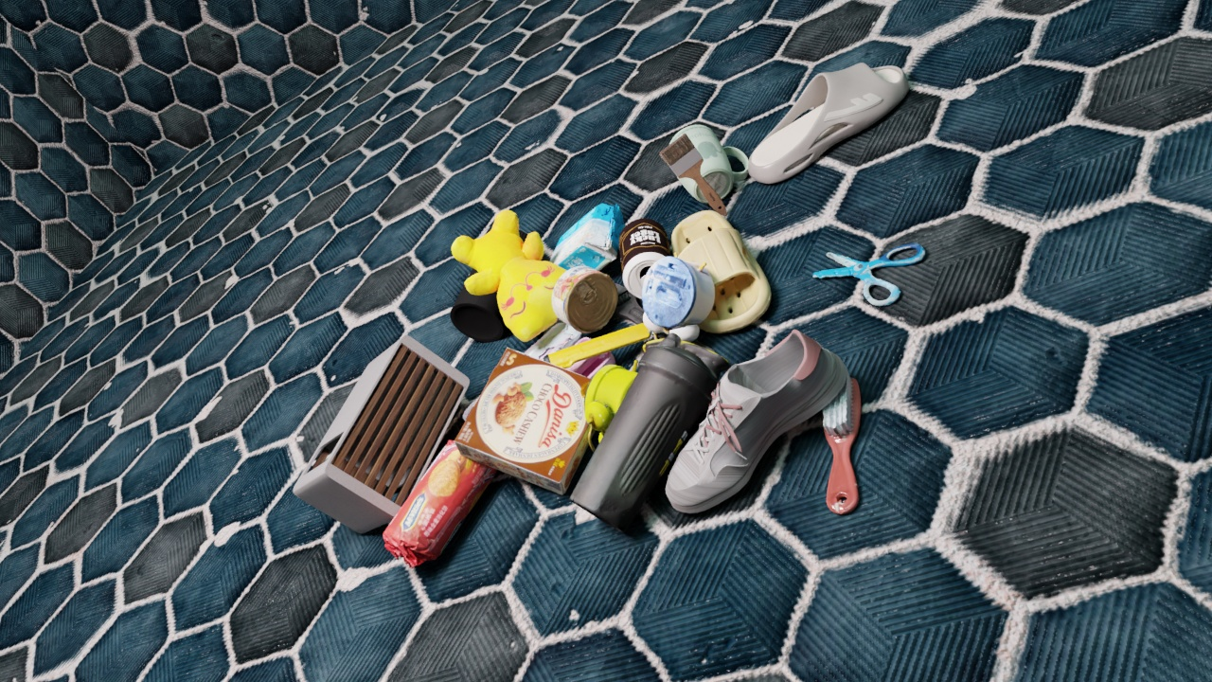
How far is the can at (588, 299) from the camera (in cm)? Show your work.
Edge pixels: (550, 298), (618, 298)
True span across the view ≈ 9.2 cm
Span in pixels = 618 − 550 = 68 px
Focal length ≈ 870 px
Depth = focal length × true span ÷ span in pixels = 870 × 9.2 ÷ 68 = 117.7 cm
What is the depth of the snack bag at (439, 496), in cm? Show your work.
Edge pixels: (469, 458), (400, 558)
True span across the view ≈ 15.1 cm
Span in pixels = √((469 − 400)² + (558 − 458)²) = 121 px
Depth = focal length × true span ÷ span in pixels = 870 × 15.1 ÷ 121 = 108.6 cm
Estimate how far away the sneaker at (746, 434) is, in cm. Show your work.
Edge pixels: (670, 503), (831, 351)
True span across the view ≈ 23.1 cm
Span in pixels = √((831 − 670)² + (503 − 351)²) = 221 px
Depth = focal length × true span ÷ span in pixels = 870 × 23.1 ÷ 221 = 90.9 cm
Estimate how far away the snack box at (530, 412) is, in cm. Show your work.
Edge pixels: (474, 402), (588, 446)
True span across the view ≈ 15.0 cm
Span in pixels = √((588 − 474)² + (446 − 402)²) = 122 px
Depth = focal length × true span ÷ span in pixels = 870 × 15.0 ÷ 122 = 107.0 cm
